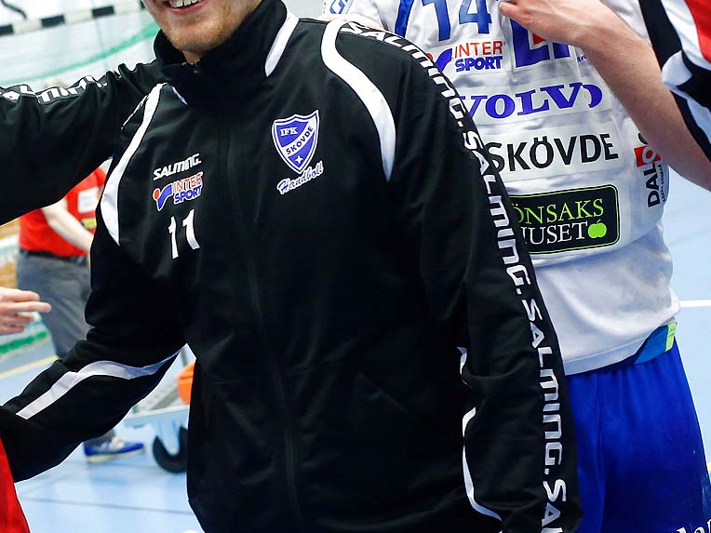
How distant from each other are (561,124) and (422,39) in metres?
0.33

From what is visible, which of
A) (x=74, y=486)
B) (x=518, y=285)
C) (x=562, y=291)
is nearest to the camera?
(x=518, y=285)

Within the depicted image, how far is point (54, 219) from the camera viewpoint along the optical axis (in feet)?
18.7

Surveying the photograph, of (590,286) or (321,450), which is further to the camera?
(590,286)

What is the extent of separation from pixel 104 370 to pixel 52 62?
694cm

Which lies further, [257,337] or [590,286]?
[590,286]

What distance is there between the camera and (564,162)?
2535 millimetres

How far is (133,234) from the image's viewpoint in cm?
211

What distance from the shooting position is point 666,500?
101 inches

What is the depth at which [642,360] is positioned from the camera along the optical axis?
102 inches

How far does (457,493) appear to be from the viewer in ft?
6.48

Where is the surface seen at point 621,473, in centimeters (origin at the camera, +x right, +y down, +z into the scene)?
(51, 40, 253)

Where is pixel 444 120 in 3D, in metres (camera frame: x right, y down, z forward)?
(0.14, -0.23, 1.96)

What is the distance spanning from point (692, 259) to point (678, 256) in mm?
120

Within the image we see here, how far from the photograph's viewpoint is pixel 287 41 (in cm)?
208

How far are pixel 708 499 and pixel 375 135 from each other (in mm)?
1166

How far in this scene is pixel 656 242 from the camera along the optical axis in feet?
8.72

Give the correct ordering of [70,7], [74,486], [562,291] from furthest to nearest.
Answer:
[70,7] → [74,486] → [562,291]

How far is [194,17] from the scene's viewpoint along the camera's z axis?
2.00 metres

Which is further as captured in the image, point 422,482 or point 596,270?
point 596,270

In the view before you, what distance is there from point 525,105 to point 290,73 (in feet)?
2.22

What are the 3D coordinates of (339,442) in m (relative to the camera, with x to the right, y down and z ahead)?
(-0.03, 0.27, 1.94)

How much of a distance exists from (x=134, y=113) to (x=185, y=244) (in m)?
0.33
